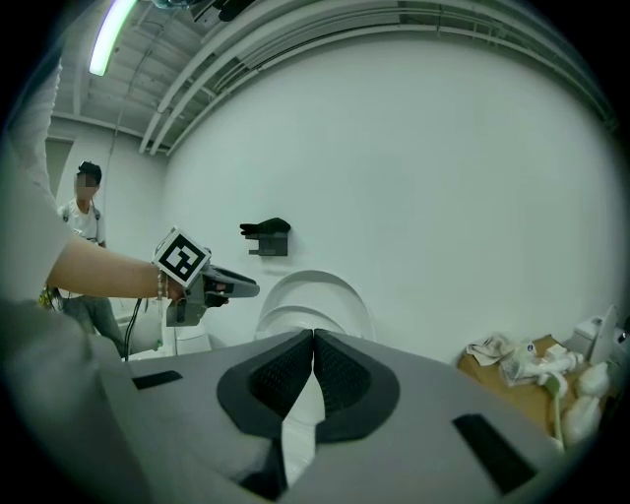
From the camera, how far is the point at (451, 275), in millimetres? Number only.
397
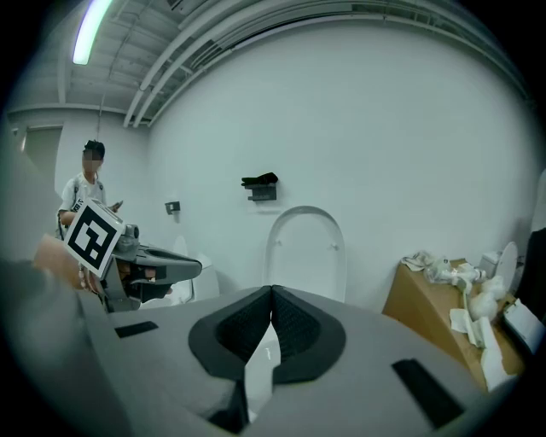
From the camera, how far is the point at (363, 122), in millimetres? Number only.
510
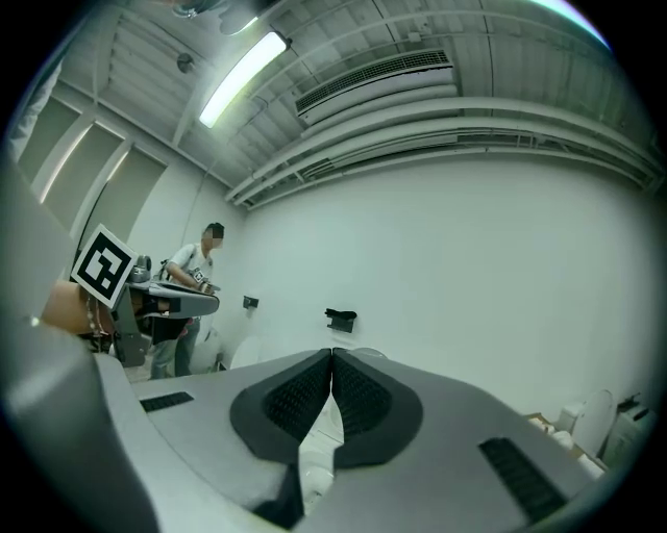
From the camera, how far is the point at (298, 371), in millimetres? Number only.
72
